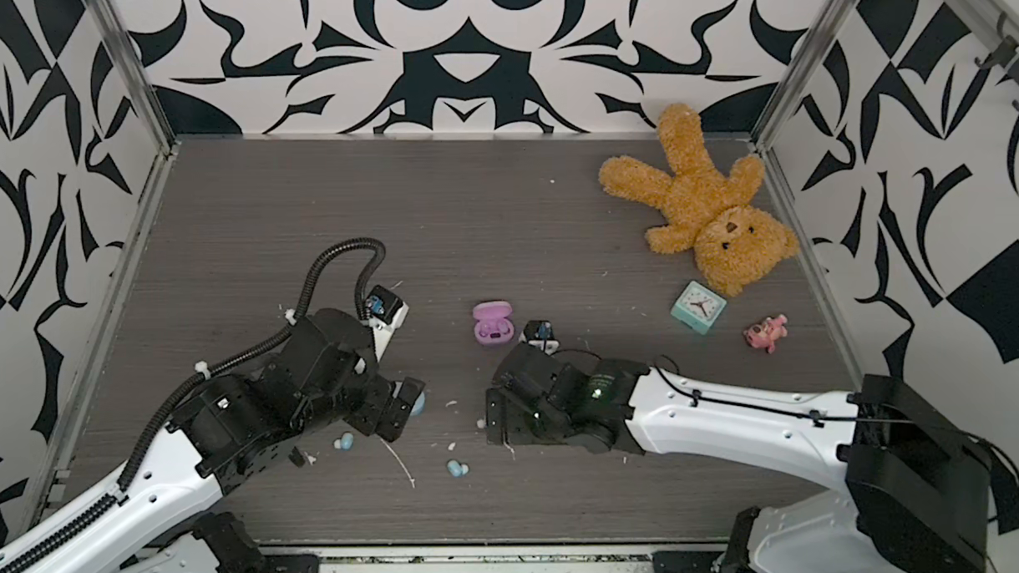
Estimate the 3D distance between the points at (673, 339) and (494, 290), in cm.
28.4
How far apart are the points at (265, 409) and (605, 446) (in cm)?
31.3
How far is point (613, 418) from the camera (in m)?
0.581
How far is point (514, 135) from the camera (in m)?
1.294
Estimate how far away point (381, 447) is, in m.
0.868
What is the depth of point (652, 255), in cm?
106.8
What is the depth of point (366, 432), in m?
0.663
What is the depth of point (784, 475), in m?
0.506
